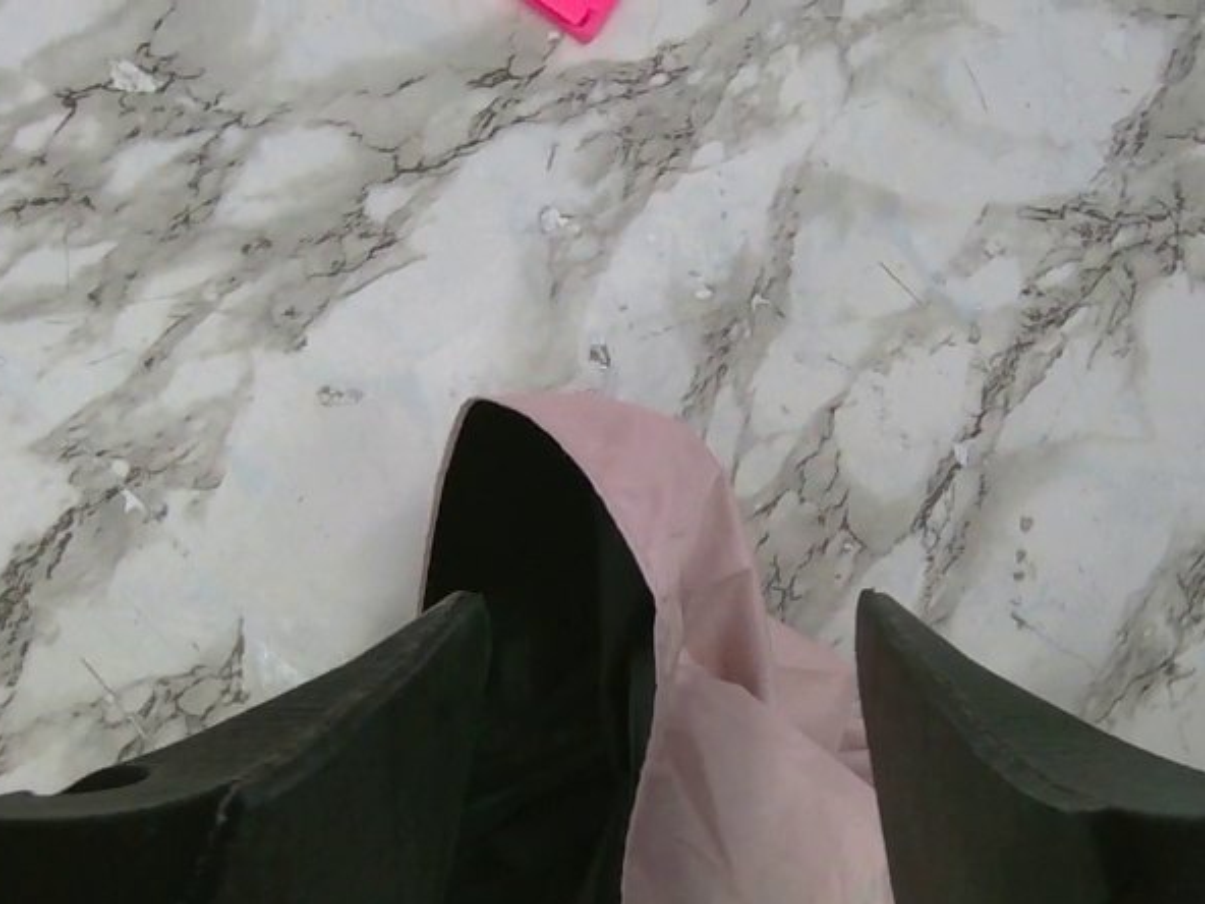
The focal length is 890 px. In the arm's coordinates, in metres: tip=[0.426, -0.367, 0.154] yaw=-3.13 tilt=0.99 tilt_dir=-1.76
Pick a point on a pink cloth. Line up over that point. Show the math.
Pink cloth: at (756, 874)
Going straight down, the gripper lands at: (564, 595)
Gap right in the picture ~ 0.022 m
Gap up in the picture ~ -0.053 m
Picture right, in the arm's axes = (cos(yaw), sin(yaw)) = (cos(-3.13), sin(-3.13)) = (-1.000, -0.012)
Picture up, in the arm's axes = (-sin(yaw), cos(yaw)) = (0.012, -1.000)
Move = gap right * picture right + gap up * picture up = 0.022 * (-1.000, -0.012) + (-0.053) * (0.012, -1.000) = (-0.023, 0.053) m
Target = tip + move = (0.426, -0.367) + (-0.023, 0.053) = (0.403, -0.314) m
Distance to move = sqrt((-0.023)**2 + 0.053**2) = 0.058 m
Lined up before moving (within 0.02 m)? 0.058 >= 0.02, so no
